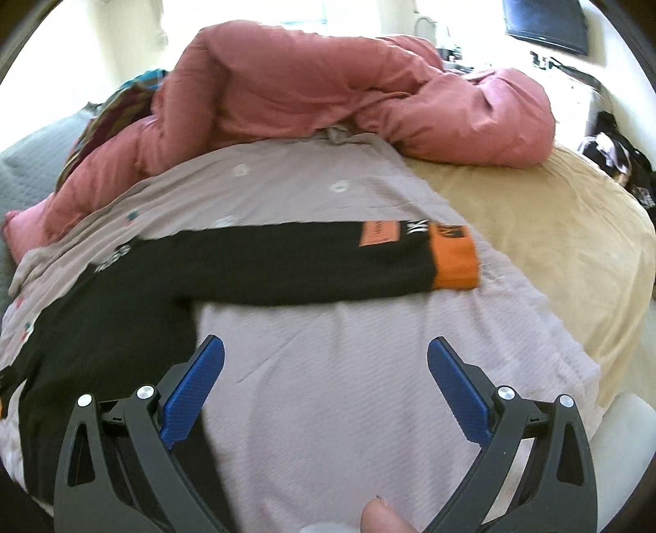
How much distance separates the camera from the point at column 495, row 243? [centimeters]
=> Its depth is about 25.9 cm.
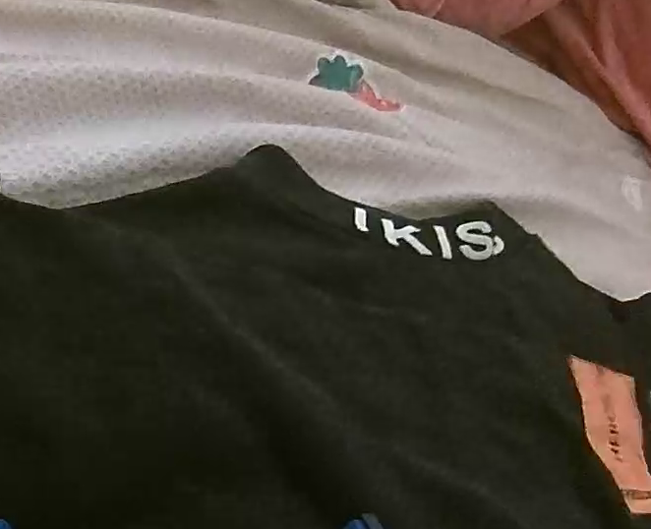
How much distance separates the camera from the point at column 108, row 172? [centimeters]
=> Its depth is about 21.8 cm.
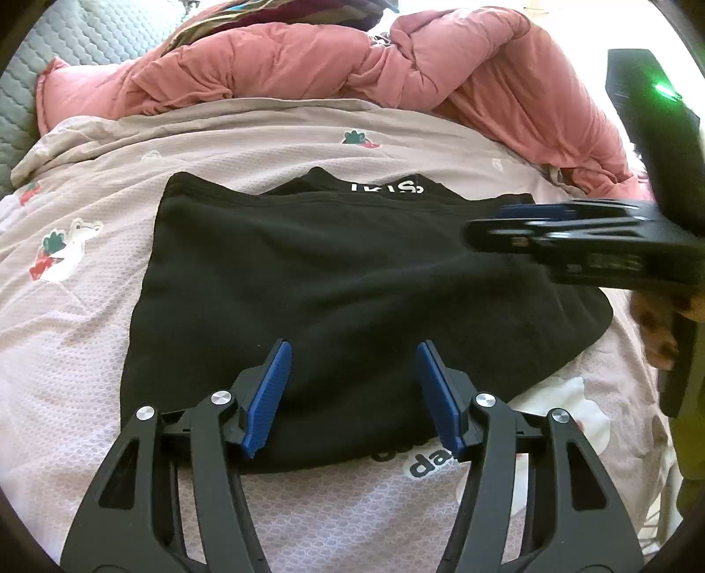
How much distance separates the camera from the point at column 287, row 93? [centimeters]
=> Its depth is about 38.6 cm.
